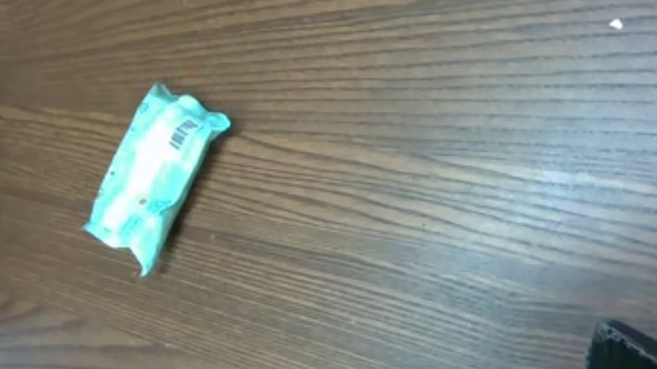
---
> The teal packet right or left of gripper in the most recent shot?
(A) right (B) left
B
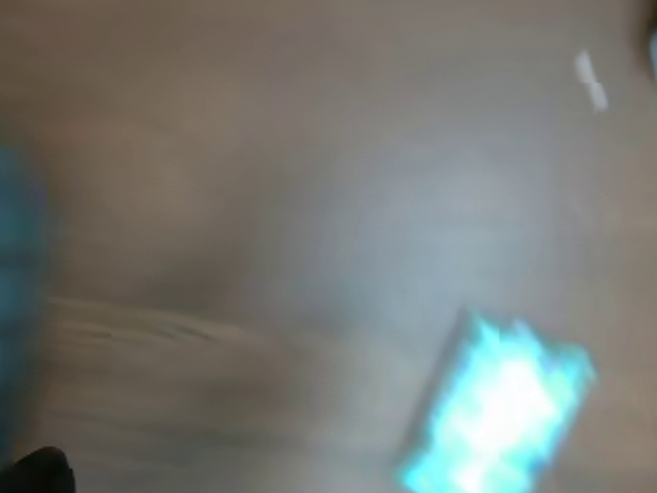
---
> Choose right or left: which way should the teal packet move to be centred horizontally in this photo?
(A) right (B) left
B
